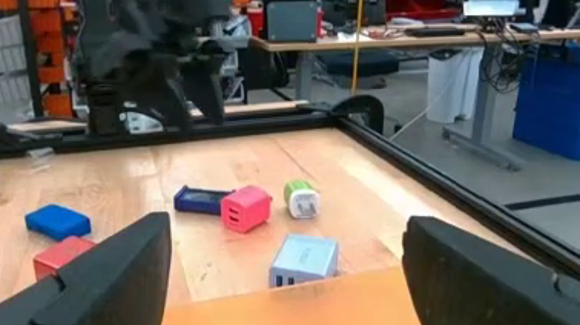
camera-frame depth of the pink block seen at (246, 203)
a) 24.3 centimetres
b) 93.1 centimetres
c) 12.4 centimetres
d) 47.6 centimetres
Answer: d)
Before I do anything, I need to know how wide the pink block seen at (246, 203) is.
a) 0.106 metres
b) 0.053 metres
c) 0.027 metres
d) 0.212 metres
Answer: b)
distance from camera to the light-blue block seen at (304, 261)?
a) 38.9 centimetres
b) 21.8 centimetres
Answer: a)
